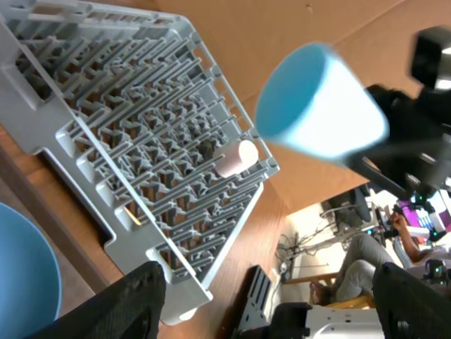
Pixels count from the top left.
Distance from the claw tips to the bowl located at [13, 265] is estimated at three hundred fifty-five millimetres.
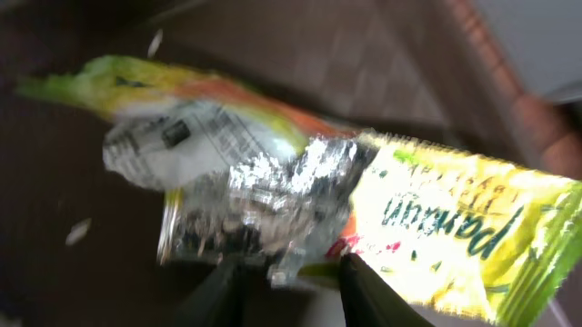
Distance from the claw tips to the yellow-green snack wrapper located at [464, 226] is estimated at sixty-one millimetres.
